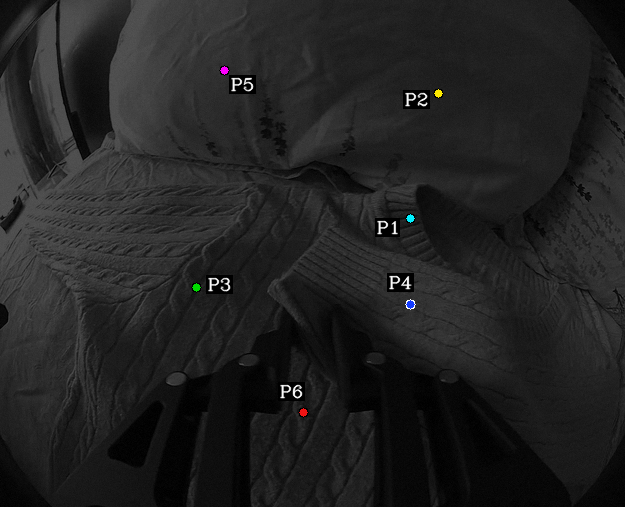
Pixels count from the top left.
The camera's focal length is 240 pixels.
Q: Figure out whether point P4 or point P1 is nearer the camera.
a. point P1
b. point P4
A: b.
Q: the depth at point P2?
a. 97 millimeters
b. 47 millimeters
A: a.
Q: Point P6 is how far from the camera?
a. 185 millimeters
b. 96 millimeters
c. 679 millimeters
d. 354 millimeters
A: b.
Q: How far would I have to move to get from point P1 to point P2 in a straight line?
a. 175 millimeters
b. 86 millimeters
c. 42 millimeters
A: b.
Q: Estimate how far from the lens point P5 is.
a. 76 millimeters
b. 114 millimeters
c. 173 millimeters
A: b.
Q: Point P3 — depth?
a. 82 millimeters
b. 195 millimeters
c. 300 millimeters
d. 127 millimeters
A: d.
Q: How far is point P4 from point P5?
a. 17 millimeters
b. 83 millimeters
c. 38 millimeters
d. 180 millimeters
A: d.
